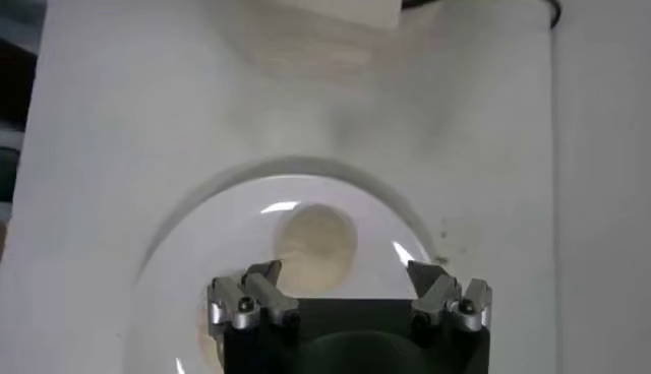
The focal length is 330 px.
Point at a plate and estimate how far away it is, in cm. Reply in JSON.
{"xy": [204, 264], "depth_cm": 32.1}
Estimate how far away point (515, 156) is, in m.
0.40
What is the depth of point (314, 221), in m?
0.34
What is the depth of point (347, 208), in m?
0.34
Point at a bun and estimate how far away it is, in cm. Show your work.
Pixel: (315, 243)
Endpoints: (276, 251), (355, 251)
Size in pixels = 355 - 276 = 79 px
Actual size: about 8.1 cm
Distance from the camera = focal length * actual size / size in pixels = 330 * 8.1 / 79 = 33.8 cm
